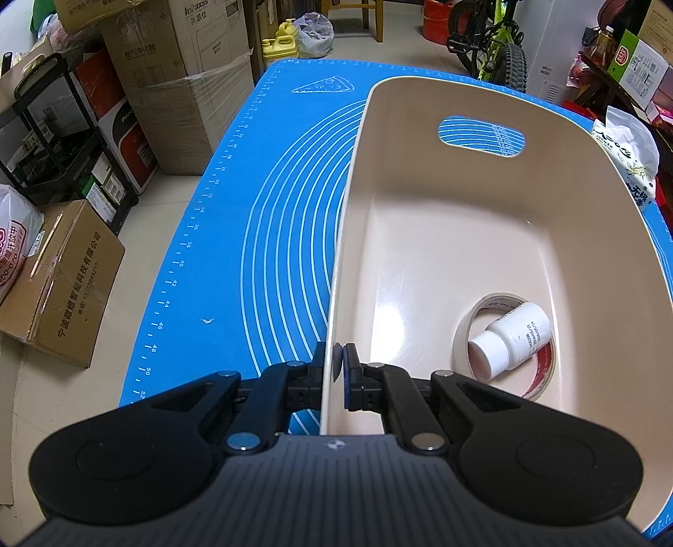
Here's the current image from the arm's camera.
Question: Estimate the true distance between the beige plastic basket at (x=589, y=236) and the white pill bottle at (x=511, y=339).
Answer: I get 11.7 centimeters.

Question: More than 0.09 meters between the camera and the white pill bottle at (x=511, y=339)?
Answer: Yes.

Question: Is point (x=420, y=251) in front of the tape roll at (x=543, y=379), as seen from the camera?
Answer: No.

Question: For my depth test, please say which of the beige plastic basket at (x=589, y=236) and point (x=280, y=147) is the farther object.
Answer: Point (x=280, y=147) is further.

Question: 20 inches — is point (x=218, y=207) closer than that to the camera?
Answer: Yes.

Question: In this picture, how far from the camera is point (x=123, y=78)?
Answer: The camera is 58.2 centimeters from point (x=123, y=78).

